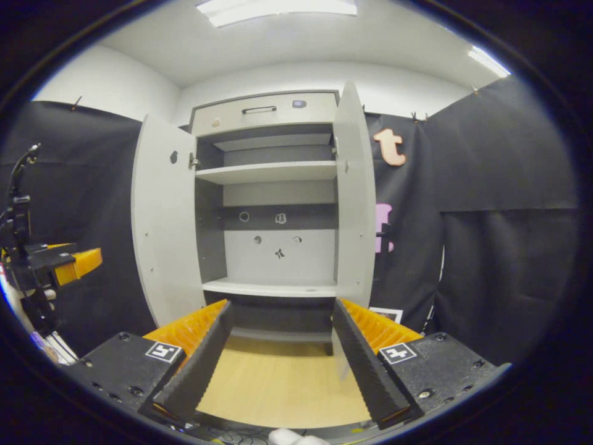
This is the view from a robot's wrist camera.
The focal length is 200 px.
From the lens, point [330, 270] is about 0.895 m away.
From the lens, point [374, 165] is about 1.073 m away.
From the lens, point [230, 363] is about 0.585 m away.
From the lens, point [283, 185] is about 0.869 m away.
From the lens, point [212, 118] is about 0.575 m away.
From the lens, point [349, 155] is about 0.410 m away.
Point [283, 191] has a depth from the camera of 0.874 m.
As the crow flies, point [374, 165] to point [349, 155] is 0.778 m.
